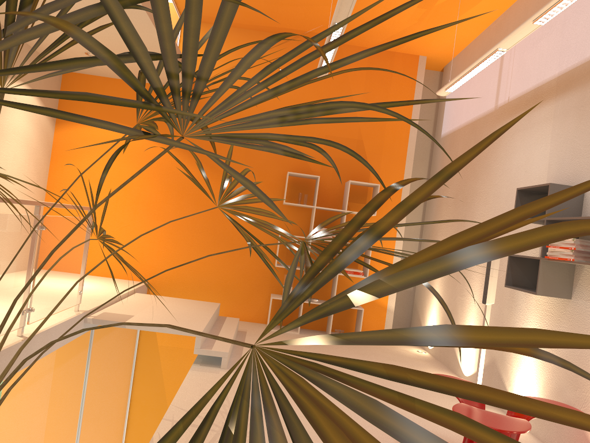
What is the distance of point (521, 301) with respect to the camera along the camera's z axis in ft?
13.9

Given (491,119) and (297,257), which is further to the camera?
(491,119)

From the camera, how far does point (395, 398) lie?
642mm

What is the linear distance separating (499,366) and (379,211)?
2851 mm

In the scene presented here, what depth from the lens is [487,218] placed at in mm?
5133

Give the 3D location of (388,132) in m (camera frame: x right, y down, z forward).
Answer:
(1.25, -1.19, 6.89)

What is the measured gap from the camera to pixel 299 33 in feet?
22.0

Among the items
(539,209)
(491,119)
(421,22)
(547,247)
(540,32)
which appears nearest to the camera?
(539,209)

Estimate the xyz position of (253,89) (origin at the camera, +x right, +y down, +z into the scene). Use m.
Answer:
(-0.08, -0.26, 1.01)

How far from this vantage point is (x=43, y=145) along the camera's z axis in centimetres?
641

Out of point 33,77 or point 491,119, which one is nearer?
point 491,119

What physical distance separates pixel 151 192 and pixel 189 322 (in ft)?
8.28

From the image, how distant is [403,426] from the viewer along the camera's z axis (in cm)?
60

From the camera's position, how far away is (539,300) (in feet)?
13.0

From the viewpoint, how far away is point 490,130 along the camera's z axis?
211 inches

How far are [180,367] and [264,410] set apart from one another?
6.46 meters

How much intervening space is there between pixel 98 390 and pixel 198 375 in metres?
1.70

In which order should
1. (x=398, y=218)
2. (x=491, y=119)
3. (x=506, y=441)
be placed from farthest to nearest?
(x=491, y=119) → (x=398, y=218) → (x=506, y=441)

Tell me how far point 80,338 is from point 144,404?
2.58 metres

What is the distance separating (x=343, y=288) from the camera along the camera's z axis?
22.4ft

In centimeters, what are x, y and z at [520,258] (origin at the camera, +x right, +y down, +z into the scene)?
(178, 29, 404)

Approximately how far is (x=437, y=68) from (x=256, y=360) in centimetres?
733
